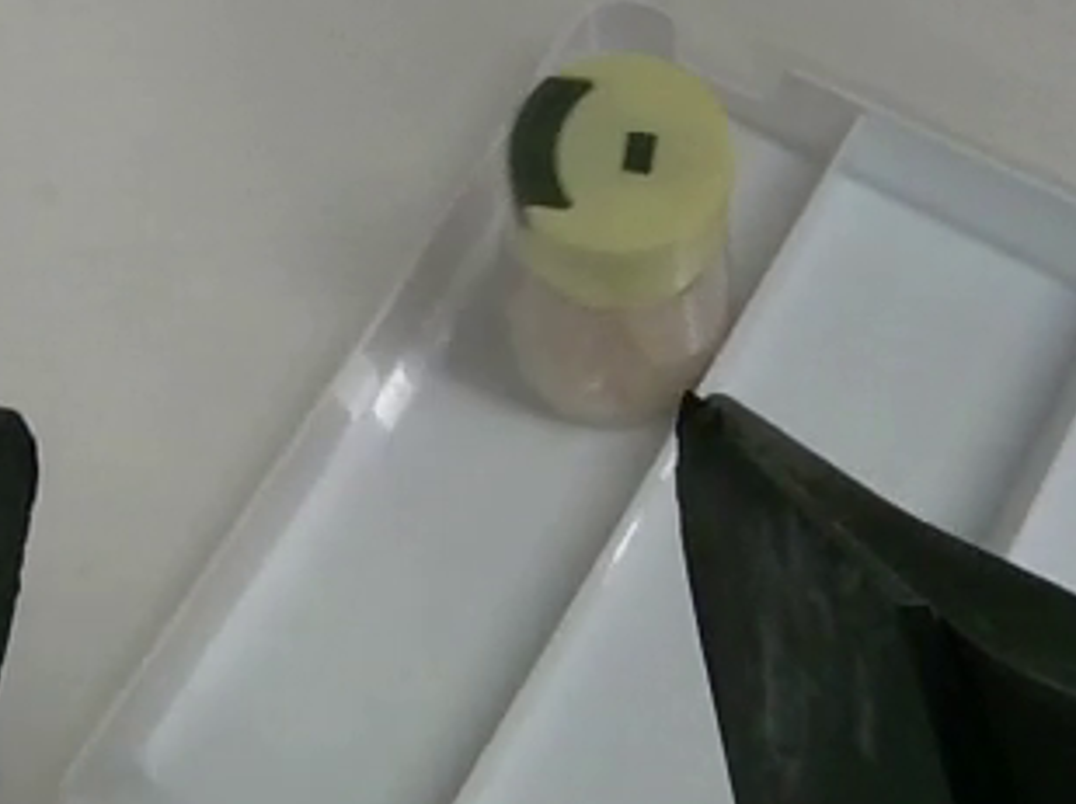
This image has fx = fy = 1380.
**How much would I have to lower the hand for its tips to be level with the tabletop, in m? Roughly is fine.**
The tips are 0.22 m up.

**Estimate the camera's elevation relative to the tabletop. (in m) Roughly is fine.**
It's 0.36 m up.

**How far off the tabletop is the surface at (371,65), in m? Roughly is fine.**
It's 0.00 m up.

